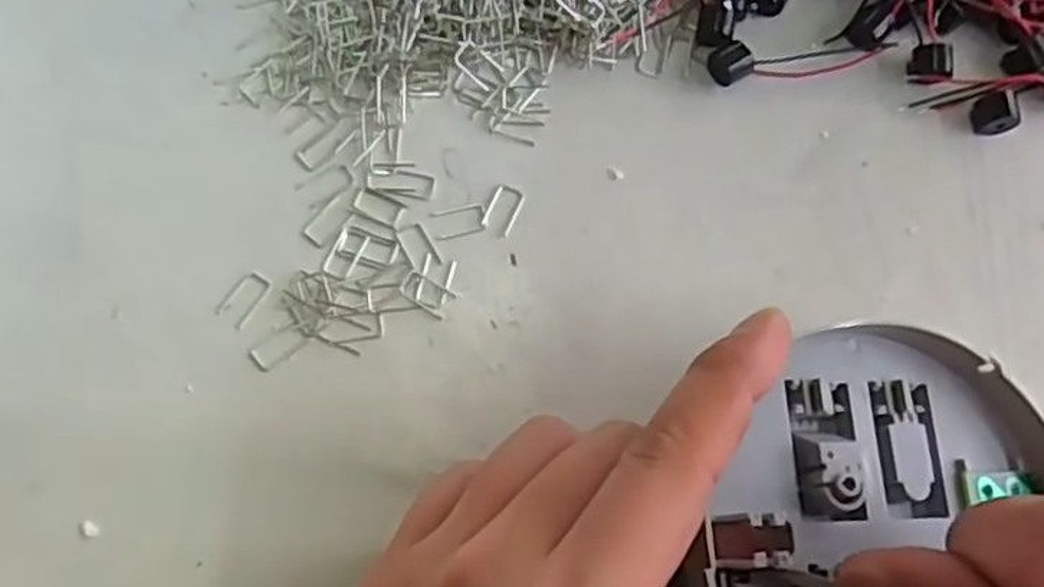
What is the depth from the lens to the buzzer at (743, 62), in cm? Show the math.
Opposite edges: (718, 84), (896, 42)
Real span across the view ≈ 5.8 cm
Span in the image = √((896 − 718)² + (84 − 42)²) = 183 px
Focal length ≈ 850 px
Distance = focal length × real span / span in the image = 850 × 5.8 / 183 = 26.9 cm
